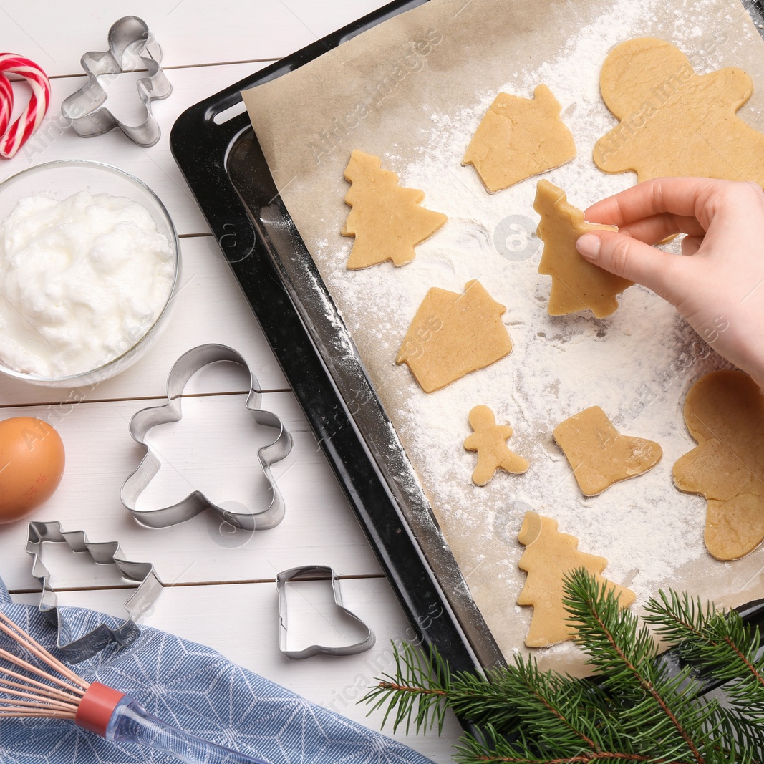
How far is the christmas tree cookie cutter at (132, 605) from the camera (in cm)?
94.2
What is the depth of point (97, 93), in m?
1.002
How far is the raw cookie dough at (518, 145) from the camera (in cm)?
97.0
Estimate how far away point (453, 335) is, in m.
0.953
